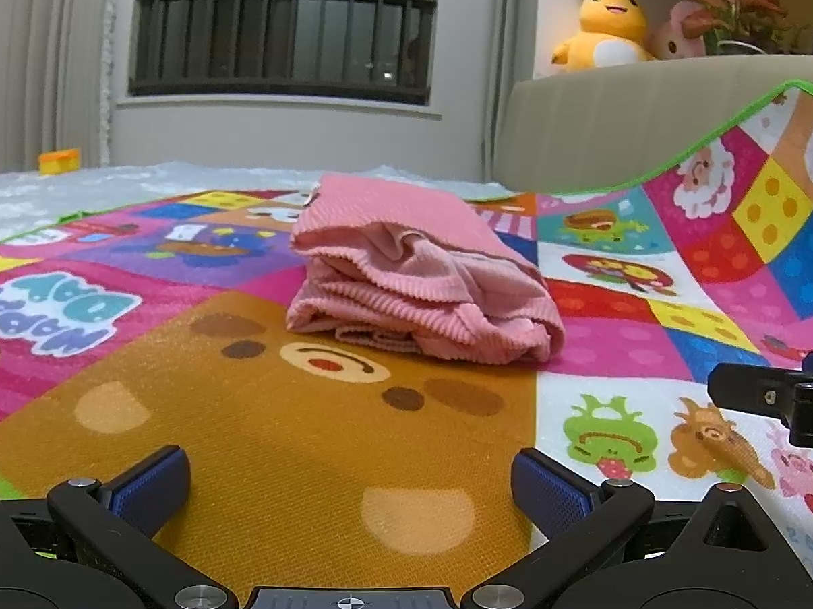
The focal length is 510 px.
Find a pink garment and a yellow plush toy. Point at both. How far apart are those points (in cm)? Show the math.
Pink garment: at (405, 269), depth ≈ 26.8 cm
Yellow plush toy: at (611, 35), depth ≈ 104.8 cm
Gap across the image ≈ 101.6 cm
Depth gap = 104.8 − 26.8 = 78.0 cm
Distance = √(gap across the image² + depth gap²) = √(101.6² + 78.0²) = 128.1 cm
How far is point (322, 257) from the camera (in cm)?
26.0
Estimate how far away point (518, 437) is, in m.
0.195
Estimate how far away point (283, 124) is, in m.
2.061
